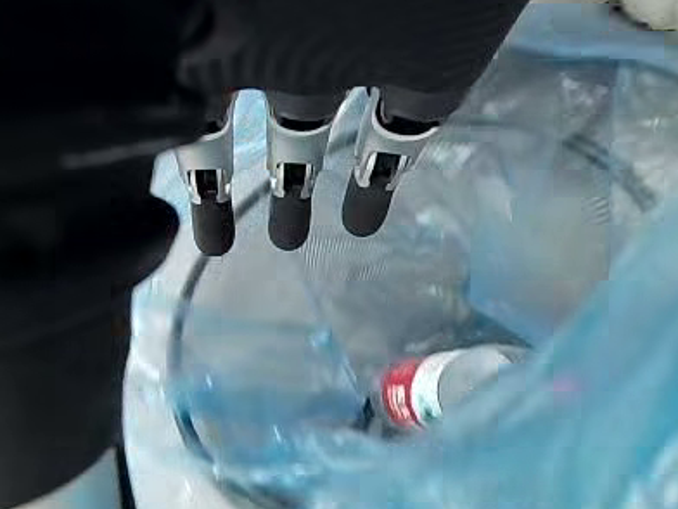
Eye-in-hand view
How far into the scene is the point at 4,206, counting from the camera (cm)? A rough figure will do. 5 centimetres
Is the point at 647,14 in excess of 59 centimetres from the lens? No
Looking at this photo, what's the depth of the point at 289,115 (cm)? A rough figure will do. 13 centimetres
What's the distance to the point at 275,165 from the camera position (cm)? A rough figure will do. 15 centimetres
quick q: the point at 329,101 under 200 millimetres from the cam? Yes
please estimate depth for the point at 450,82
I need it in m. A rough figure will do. 0.09 metres
